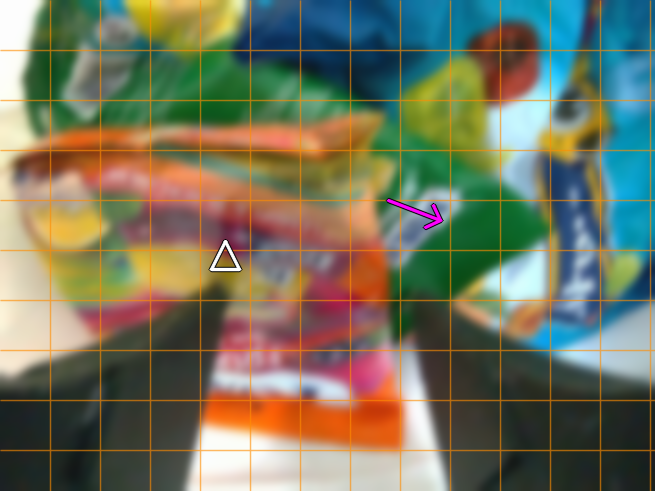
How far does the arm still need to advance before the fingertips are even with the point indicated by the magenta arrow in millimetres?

8 mm

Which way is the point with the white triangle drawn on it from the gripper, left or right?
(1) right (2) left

2

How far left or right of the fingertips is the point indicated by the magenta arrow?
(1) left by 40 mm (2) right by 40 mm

2

